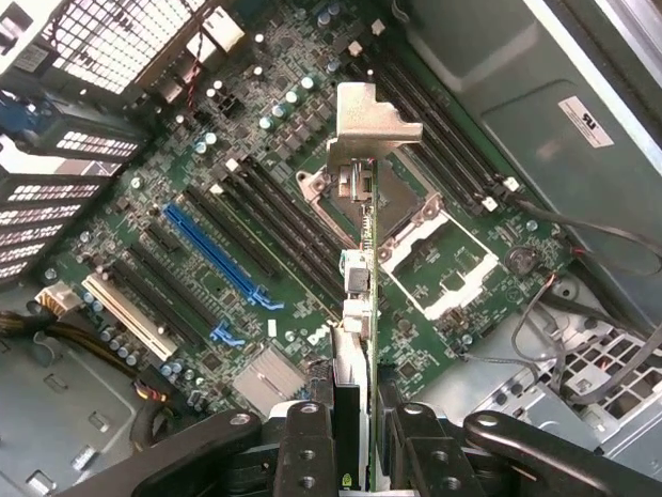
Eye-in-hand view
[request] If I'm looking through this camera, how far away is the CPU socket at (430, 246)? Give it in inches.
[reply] Maybe 12.8 in.
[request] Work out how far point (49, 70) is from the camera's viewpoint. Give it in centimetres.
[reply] Roughly 20.1 cm from the viewpoint.
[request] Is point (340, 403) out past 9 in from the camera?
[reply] No
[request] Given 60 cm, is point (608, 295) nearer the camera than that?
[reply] Yes
